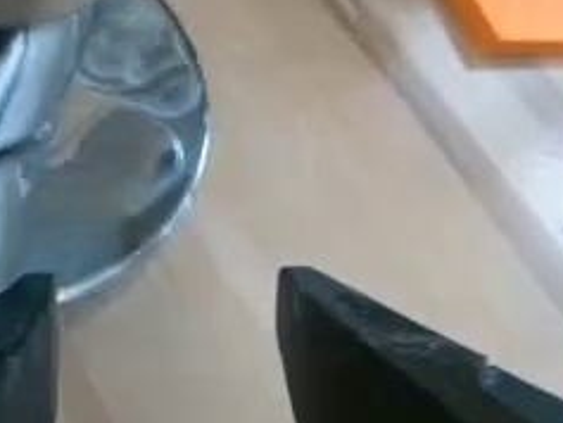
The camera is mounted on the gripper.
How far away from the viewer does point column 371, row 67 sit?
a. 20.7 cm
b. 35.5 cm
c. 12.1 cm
a.
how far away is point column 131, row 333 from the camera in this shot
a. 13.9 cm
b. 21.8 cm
a.
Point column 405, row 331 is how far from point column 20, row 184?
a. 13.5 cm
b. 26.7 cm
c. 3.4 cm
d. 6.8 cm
d.
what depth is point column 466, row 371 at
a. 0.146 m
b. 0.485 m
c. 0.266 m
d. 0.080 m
d.
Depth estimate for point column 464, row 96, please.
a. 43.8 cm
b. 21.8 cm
b.
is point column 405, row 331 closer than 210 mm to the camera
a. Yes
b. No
a.
